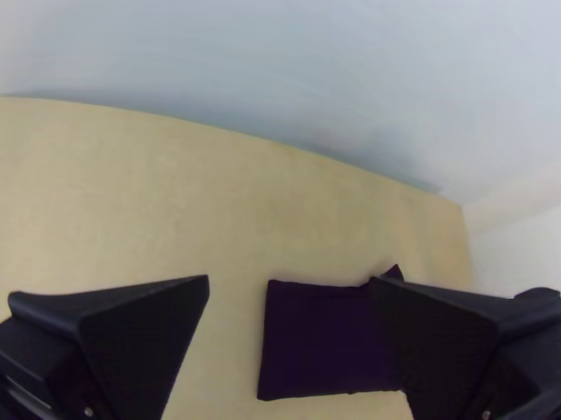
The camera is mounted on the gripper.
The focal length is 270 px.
**Question:** Pick the nearer of the shirt near column 322, row 342 and the spot at column 95, row 365. Answer in a sentence.
**Answer:** In the comparison between the shirt near column 322, row 342 and the spot at column 95, row 365, the closer to the camera is the spot at column 95, row 365.

**Question:** In this picture, how far from the camera is the spot at column 83, row 253? Answer in a sentence.
**Answer:** The z-distance from the camera to the spot at column 83, row 253 is 25.8 cm.

**Question:** Could you tell me how far apart the shirt near column 322, row 342 and the spot at column 381, row 379 really are? Answer in a sentence.
**Answer:** The estimated distance from the spot at column 381, row 379 to the shirt near column 322, row 342 is 12.8 cm.

